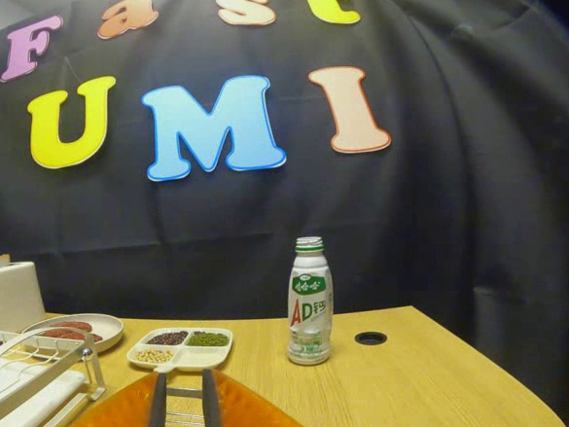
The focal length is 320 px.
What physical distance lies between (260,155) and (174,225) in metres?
0.282

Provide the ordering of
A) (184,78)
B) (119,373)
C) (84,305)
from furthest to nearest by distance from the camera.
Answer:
1. (184,78)
2. (84,305)
3. (119,373)

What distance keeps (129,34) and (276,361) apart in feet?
3.429

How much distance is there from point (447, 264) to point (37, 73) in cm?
137.4

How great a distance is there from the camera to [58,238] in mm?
683

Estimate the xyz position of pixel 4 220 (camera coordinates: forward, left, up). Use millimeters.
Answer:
(659, 792, 3)

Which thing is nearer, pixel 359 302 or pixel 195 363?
pixel 195 363

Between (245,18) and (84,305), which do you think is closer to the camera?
(84,305)

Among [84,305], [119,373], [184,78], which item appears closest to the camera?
[119,373]

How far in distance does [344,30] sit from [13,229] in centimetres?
120.9

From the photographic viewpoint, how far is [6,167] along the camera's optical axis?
0.674 metres

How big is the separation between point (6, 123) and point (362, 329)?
45.60 inches

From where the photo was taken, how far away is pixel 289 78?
2.567ft

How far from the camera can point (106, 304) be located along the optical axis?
2.250ft

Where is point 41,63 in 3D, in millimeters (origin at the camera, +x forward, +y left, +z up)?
(717, 729, 620)

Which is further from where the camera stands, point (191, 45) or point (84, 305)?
point (191, 45)

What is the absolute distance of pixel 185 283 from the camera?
71.7 cm

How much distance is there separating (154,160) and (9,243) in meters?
0.522

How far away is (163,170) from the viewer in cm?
73.0

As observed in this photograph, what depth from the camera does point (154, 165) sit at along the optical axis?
72.9cm

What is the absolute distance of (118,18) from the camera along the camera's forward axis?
2.491ft

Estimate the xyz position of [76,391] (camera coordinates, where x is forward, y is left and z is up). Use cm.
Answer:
(24.9, 22.2, -23.4)

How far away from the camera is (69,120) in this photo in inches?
28.03
